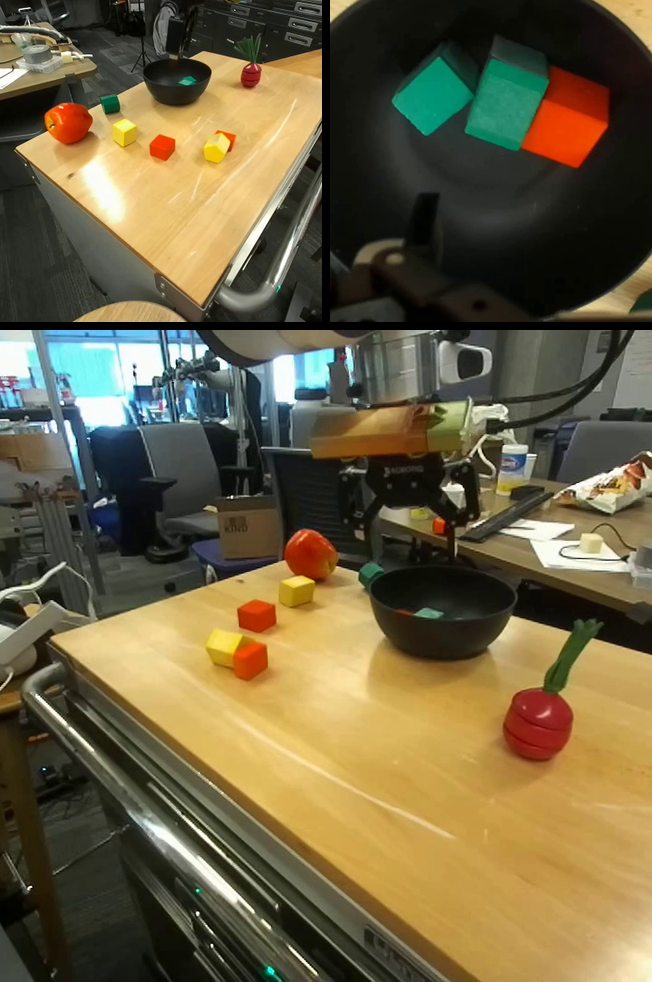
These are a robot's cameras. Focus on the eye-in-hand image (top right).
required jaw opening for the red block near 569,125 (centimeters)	3.1
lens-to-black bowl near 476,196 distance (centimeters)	26.8
